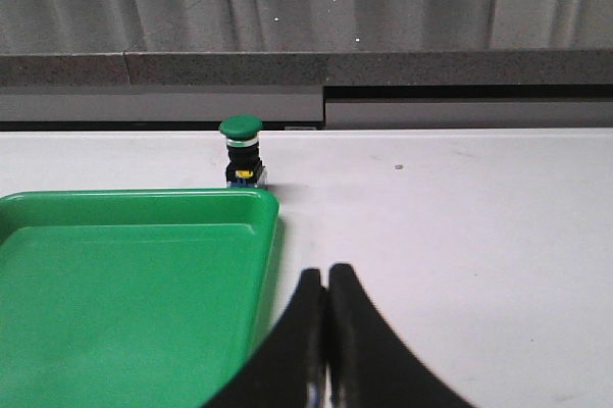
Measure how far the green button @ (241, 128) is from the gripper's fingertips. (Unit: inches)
The gap from the gripper tips to the green button @ (241, 128) is around 13.2 inches.
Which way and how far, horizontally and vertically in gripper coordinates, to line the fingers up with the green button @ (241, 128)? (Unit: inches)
The in-plane displacement from the gripper axis to the green button @ (241, 128) amounts to 3.0 inches to the left and 2.0 inches down.
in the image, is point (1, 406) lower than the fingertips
Yes.
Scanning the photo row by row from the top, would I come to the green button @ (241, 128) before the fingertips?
Yes.
